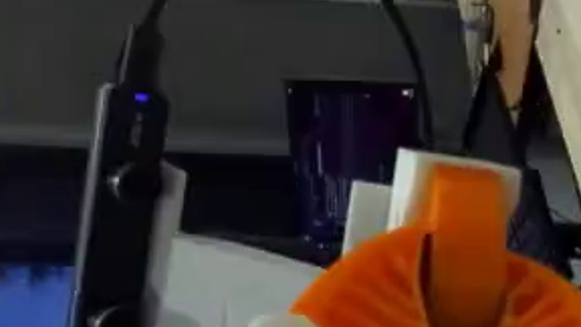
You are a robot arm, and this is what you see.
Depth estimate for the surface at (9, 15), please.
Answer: Approximately 11ft
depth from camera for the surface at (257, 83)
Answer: Approximately 11ft
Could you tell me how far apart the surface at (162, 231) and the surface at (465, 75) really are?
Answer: Approximately 8ft
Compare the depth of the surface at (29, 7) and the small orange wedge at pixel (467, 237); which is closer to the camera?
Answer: The small orange wedge at pixel (467, 237)
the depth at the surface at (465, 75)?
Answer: Approximately 9ft
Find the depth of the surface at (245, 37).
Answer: Approximately 10ft
